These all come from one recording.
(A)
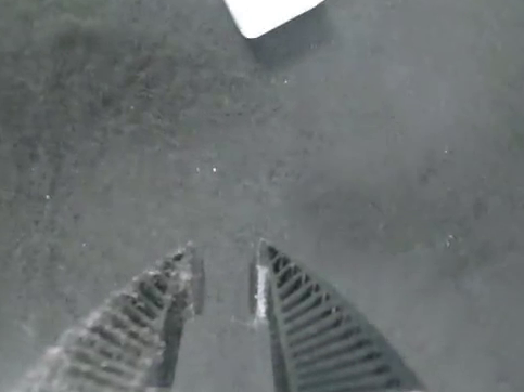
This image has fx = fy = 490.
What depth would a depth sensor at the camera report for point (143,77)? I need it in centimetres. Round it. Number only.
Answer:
17
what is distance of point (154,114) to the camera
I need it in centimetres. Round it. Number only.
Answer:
17
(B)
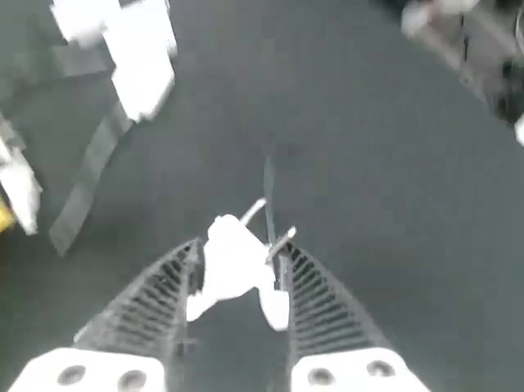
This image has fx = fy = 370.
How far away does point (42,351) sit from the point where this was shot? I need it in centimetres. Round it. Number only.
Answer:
29
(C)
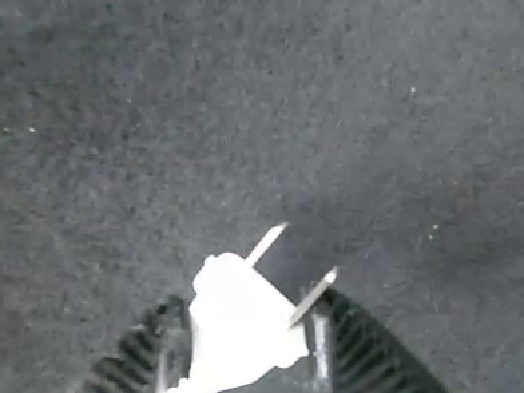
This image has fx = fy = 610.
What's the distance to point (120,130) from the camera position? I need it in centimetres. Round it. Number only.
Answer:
14
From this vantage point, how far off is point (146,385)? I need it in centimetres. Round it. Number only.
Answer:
10
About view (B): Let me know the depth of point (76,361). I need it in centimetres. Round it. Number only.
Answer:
7
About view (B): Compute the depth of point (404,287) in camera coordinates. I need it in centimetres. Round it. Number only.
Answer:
35
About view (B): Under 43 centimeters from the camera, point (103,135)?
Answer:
yes
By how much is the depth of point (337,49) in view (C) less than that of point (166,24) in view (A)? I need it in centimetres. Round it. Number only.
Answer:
3
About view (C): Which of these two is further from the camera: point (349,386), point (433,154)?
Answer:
point (433,154)
